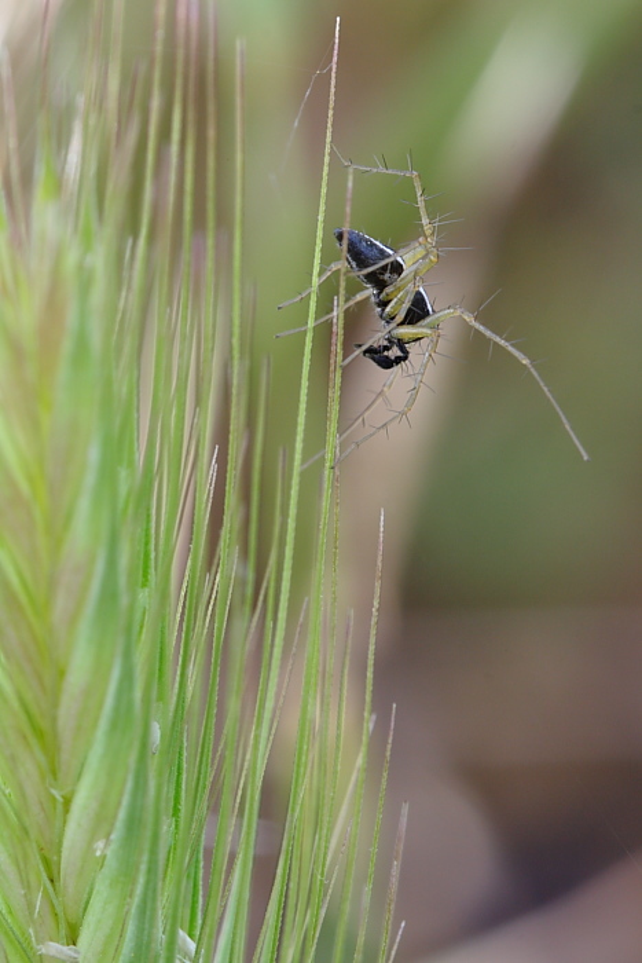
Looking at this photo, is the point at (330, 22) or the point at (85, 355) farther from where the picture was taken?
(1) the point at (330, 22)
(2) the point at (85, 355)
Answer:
(1)
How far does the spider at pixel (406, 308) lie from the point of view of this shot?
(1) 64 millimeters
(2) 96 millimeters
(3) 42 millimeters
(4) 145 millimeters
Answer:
(1)
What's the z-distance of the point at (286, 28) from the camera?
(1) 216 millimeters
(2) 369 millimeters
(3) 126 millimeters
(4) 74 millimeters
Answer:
(4)
